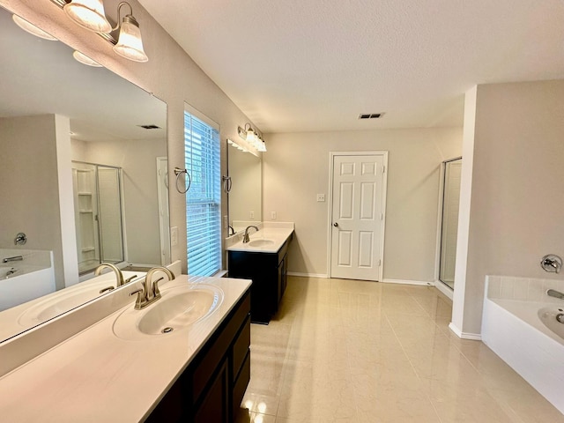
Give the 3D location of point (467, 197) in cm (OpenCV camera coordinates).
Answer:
(177, -13, 221)

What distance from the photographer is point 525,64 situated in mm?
1787

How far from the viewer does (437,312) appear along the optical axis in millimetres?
2768

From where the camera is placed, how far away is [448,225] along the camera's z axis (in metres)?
3.33

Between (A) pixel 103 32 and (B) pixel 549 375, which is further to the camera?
(B) pixel 549 375

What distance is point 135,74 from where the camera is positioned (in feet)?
4.12

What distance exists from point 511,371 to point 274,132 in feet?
12.4

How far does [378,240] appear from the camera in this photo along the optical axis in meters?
3.66

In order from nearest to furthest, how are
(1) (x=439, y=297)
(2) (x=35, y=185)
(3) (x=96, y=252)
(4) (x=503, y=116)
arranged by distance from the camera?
(2) (x=35, y=185)
(3) (x=96, y=252)
(4) (x=503, y=116)
(1) (x=439, y=297)

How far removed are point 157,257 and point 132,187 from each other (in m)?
0.46

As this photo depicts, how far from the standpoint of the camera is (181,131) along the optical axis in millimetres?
1647

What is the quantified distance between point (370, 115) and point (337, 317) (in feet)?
8.23

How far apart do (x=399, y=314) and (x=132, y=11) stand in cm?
346

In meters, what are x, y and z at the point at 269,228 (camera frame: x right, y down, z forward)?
(-0.21, 0.29, 3.88)

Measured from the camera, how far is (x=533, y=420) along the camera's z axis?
4.68 ft

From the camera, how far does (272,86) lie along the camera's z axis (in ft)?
7.19

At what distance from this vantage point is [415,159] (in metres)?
3.47

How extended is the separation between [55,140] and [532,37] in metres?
2.68

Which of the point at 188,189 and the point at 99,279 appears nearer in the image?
the point at 99,279

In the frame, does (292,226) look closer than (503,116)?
No

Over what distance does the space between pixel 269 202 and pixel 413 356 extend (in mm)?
2727

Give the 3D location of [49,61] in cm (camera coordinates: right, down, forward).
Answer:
(-88, -57, 87)

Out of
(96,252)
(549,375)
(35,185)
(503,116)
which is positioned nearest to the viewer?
(35,185)
